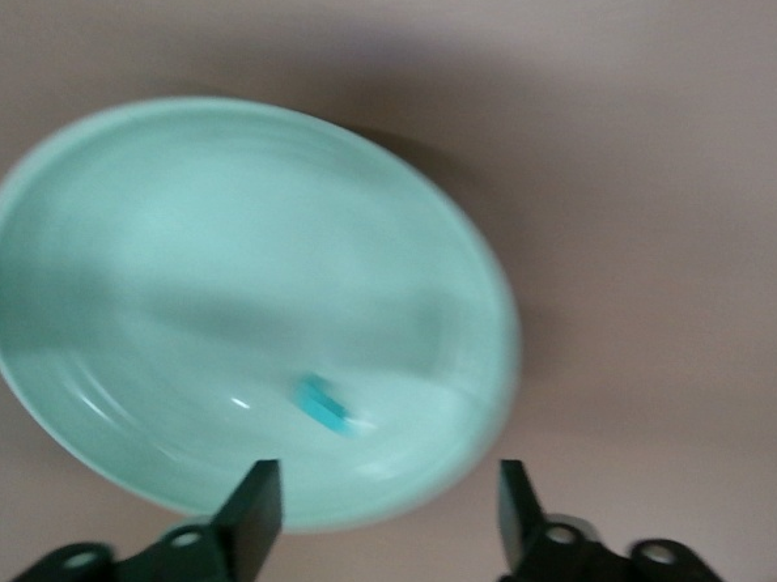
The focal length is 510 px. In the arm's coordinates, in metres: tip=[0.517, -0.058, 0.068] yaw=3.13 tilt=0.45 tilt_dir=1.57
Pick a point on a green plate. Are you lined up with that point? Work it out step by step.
Green plate: pixel (236, 287)
Spot straight below the gripper: (395, 348)
Error right in the picture ≈ -0.064 m
Error up in the picture ≈ 0.032 m
Picture right, in the arm's axes = (cos(yaw), sin(yaw)) = (cos(3.13), sin(3.13)) = (-1.000, 0.012)
Picture up, in the arm's axes = (-sin(yaw), cos(yaw)) = (-0.012, -1.000)
Move = error right · picture right + error up · picture up = -0.064 · (-1.000, 0.012) + 0.032 · (-0.012, -1.000) = (0.064, -0.033) m
New position = tip + move = (0.517, -0.058) + (0.064, -0.033) = (0.581, -0.091) m
Length of the move = √(0.064² + (-0.033)²) = 0.072 m
Lined up (within 0.02 m)? 0.072 ≥ 0.02, so no
